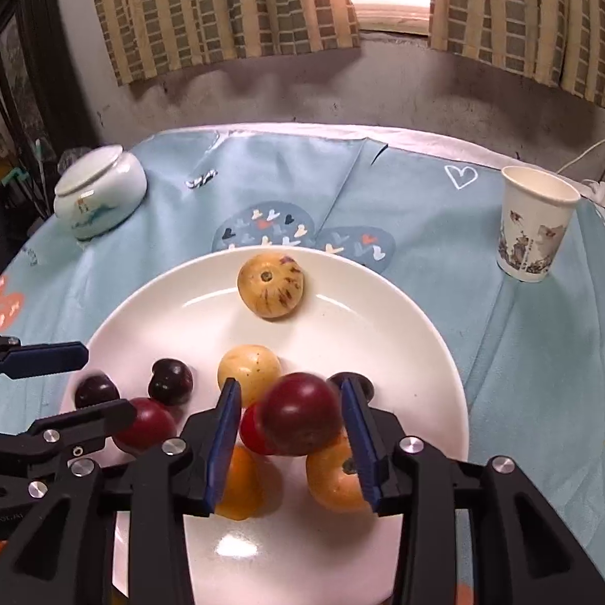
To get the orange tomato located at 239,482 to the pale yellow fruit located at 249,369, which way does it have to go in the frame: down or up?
up
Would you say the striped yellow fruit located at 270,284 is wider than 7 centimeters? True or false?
False
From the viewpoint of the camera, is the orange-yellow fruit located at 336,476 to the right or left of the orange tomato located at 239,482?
right
